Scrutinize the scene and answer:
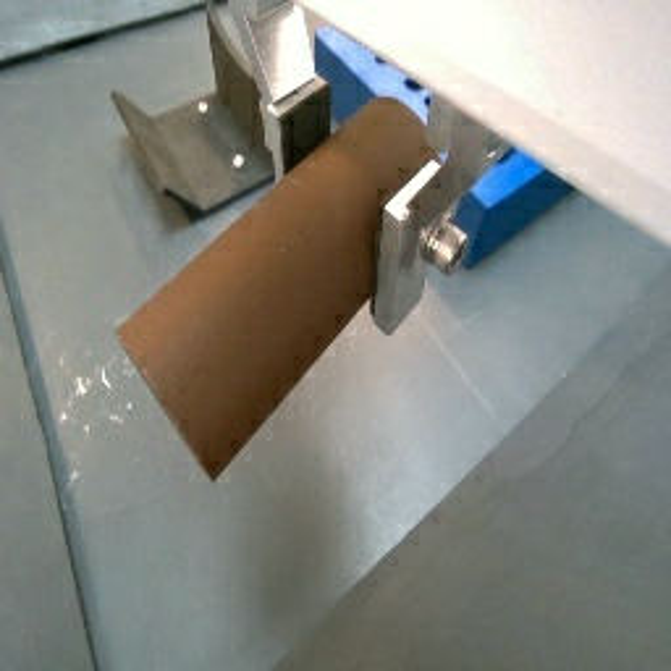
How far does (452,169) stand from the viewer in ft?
0.339

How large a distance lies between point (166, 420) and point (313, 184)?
19.4 cm

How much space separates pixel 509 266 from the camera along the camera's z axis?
0.338m

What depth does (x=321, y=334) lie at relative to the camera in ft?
0.373

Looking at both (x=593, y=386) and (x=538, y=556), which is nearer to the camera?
(x=538, y=556)

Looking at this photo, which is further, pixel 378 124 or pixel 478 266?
pixel 478 266

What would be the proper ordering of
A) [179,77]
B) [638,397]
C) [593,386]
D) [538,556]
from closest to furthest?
[538,556]
[638,397]
[593,386]
[179,77]

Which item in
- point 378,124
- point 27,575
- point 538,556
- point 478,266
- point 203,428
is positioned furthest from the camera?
point 478,266

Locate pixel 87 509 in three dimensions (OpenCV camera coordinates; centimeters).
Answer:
(-14.0, 7.6, 23.7)

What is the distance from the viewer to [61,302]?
30.3 cm

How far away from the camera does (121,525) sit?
0.767ft

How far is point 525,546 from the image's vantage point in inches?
7.28

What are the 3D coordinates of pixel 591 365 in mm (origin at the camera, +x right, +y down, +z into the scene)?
(181, 16, 279)

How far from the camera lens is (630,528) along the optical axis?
0.168 meters

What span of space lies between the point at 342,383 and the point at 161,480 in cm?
12.3

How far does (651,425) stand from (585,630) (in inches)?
4.25

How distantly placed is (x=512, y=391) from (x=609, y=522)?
0.115 meters

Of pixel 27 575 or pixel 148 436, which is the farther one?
pixel 148 436

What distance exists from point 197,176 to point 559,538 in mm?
332

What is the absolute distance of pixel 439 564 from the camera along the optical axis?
201mm

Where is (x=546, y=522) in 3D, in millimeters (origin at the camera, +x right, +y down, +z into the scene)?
(102, 66, 190)

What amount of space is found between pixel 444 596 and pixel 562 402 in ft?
0.449

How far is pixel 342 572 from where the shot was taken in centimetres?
22.7
